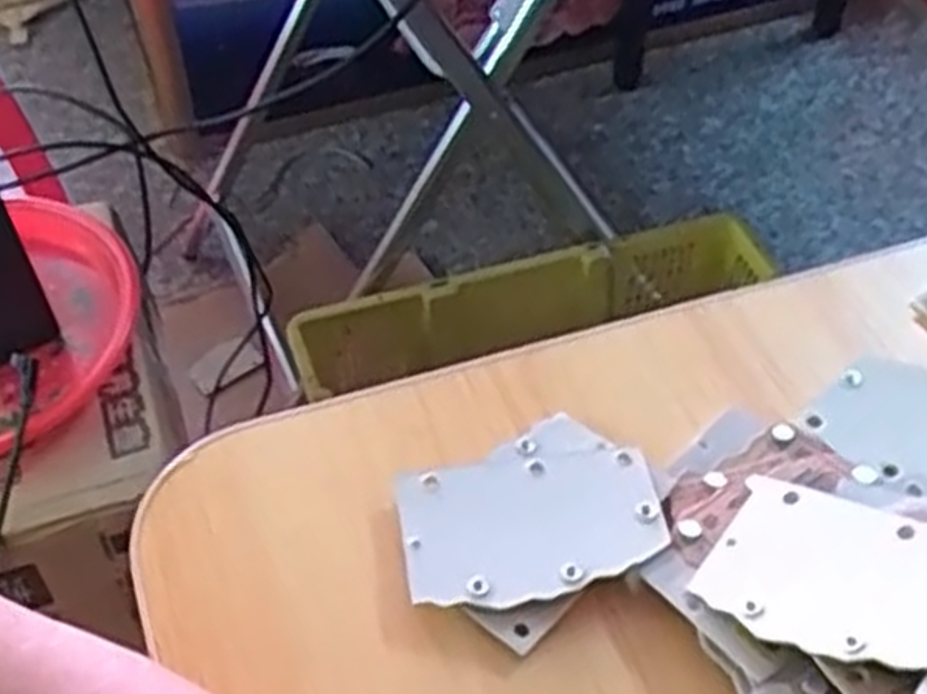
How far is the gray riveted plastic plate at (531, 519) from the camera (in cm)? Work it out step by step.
Opposite edges: (402, 548), (663, 511)
Actual size ~ 8.8 cm
Size in pixels = sqrt((663 - 402)**2 + (548 - 511)**2) = 264 px
Focal length ~ 1140 px
Depth = focal length * actual size / size in pixels = 1140 * 8.8 / 264 = 38.0 cm
